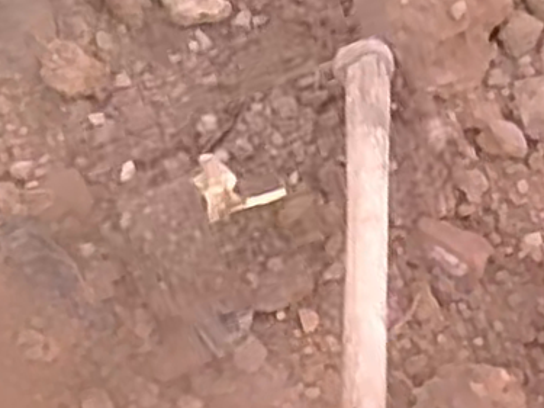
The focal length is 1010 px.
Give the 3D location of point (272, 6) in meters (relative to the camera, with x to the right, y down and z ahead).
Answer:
(0.000, -0.294, 1.507)

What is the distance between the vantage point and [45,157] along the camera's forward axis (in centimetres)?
136.9

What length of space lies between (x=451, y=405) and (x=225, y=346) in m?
0.295

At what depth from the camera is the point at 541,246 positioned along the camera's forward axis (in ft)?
4.462

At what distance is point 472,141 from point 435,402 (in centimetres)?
37.8

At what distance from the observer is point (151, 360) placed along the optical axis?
1354 mm

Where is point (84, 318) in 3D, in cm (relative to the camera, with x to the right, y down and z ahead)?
(-24.6, 15.1, 133.7)

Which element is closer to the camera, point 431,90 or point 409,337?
point 409,337

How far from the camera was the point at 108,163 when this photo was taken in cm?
140.2

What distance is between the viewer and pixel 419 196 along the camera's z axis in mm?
1352

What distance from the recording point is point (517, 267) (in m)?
1.345

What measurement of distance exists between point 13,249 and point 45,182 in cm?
10.5

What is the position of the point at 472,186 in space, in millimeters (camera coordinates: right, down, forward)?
(277, -24, 1400)

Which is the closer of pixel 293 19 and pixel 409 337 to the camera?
pixel 409 337

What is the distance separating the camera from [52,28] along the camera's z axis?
137.9 cm

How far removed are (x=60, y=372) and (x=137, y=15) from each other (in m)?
0.521

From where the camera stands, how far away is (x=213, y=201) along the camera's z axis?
1204mm

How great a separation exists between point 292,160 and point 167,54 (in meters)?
0.317

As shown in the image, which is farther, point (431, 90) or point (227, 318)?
point (431, 90)

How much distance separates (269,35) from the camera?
1489 millimetres

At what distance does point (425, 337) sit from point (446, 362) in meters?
0.040
